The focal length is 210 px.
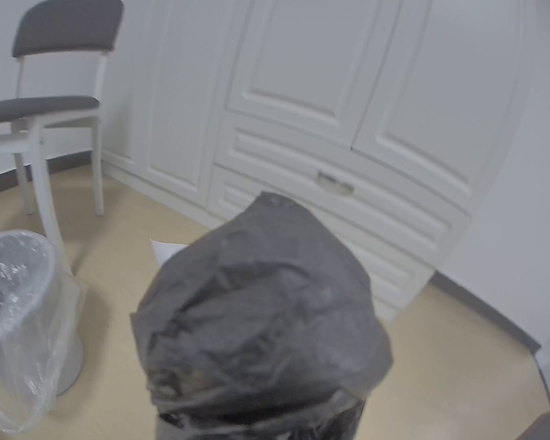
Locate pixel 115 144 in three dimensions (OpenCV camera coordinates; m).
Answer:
(-0.780, -0.410, 0.872)

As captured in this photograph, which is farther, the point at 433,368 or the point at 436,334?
the point at 436,334

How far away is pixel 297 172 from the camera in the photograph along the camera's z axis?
624mm

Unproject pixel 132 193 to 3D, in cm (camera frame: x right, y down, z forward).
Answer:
(-68.4, -15.0, 89.8)

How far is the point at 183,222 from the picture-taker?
2.682 feet

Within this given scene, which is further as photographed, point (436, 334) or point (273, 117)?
point (436, 334)

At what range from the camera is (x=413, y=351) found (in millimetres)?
578

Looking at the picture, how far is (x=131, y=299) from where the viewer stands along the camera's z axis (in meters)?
0.434

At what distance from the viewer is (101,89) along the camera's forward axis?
2.575ft

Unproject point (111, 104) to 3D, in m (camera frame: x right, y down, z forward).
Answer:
(-0.763, -0.593, 0.795)

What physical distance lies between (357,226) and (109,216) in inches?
35.28

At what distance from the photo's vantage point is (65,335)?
192 millimetres

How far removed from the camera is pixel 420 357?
1.840 ft

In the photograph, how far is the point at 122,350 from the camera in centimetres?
31.7

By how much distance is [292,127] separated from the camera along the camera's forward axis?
0.587 meters

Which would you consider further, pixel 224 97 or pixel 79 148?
pixel 79 148

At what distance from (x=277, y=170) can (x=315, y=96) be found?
0.776ft

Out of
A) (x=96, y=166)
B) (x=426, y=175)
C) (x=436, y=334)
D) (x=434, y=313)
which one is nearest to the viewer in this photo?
(x=426, y=175)

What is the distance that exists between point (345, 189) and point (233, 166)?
363 mm

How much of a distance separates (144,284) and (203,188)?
0.413 m

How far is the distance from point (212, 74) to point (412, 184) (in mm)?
676

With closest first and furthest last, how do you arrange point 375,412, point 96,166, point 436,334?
point 375,412, point 96,166, point 436,334

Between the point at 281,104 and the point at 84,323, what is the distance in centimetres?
75.6
